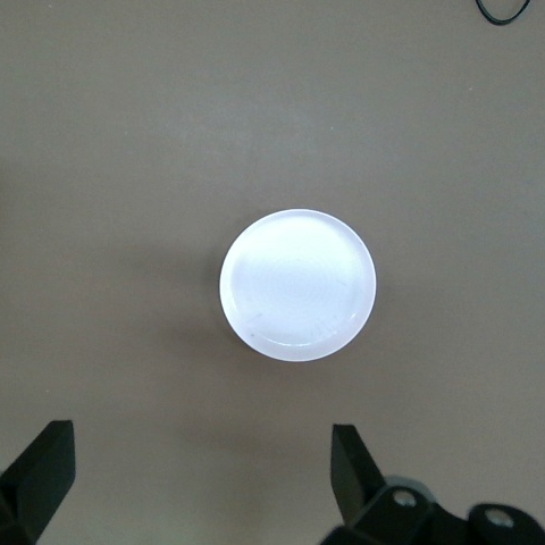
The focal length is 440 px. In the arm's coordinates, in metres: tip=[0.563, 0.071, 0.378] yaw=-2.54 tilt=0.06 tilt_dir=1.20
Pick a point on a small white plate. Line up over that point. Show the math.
Small white plate: at (296, 277)
Going straight down, the gripper lands at: (239, 276)
Error right in the image ≈ 0.069 m
Error up in the image ≈ -0.001 m
Image right, in the arm's axes = (cos(yaw), sin(yaw)) = (cos(-2.54), sin(-2.54)) = (-0.824, -0.566)
Image up, in the arm's axes = (-sin(yaw), cos(yaw)) = (0.566, -0.824)
Move = error right × image right + error up × image up = 0.069 × (-0.824, -0.566) + (-0.001) × (0.566, -0.824) = (-0.057, -0.038) m
Goal = tip + move = (0.563, 0.071) + (-0.057, -0.038) = (0.506, 0.033) m
Distance to move = √((-0.057)² + (-0.038)²) = 0.069 m
Lined up already (within 0.02 m)? 0.069 ≥ 0.02, so no
